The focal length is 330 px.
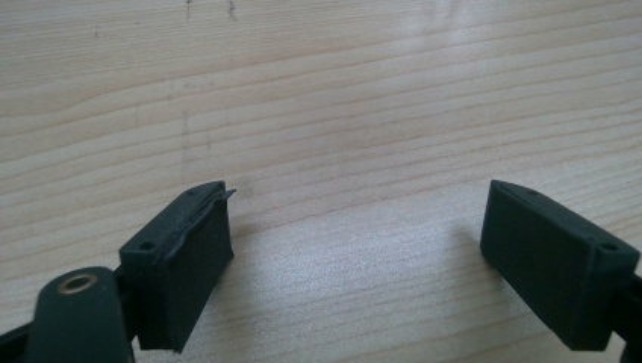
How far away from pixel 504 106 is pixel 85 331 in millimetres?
148

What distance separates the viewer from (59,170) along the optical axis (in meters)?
0.120

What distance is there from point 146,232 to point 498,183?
0.283 feet

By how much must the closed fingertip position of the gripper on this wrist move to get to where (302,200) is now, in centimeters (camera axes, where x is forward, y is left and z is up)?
(0.2, 1.7, 0.0)

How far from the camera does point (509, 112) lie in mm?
131

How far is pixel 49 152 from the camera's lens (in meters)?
0.124

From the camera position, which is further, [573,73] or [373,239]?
[573,73]

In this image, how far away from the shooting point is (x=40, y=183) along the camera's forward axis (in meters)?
0.118

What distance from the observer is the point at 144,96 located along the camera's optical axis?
0.136 m

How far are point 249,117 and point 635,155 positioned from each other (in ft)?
0.483

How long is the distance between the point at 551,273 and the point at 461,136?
0.068 metres

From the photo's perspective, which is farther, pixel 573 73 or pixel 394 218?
pixel 573 73

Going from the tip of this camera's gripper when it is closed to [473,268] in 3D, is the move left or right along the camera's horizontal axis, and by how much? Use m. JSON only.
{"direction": "right", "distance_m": 0.038}

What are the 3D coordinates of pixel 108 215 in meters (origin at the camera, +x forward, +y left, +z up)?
(0.112, 0.073, -0.012)

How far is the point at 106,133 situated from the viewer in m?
0.128

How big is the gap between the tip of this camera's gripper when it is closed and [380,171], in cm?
1.7

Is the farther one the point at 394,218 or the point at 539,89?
the point at 539,89

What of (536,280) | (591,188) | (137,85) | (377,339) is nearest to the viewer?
(536,280)

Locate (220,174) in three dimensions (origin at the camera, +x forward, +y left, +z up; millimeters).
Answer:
(119, 36, 2)

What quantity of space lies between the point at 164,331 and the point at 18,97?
13.6cm

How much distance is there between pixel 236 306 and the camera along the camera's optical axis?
0.325 ft

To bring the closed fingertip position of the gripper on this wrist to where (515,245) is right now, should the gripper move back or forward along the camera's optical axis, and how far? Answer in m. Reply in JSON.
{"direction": "back", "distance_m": 0.033}

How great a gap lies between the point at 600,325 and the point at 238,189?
10.2cm

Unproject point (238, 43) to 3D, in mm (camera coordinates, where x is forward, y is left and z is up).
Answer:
(150, 37, 63)

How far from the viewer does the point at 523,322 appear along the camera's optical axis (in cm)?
9.7

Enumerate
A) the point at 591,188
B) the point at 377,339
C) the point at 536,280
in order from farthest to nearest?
the point at 591,188
the point at 377,339
the point at 536,280

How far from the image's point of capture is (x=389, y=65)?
0.142m
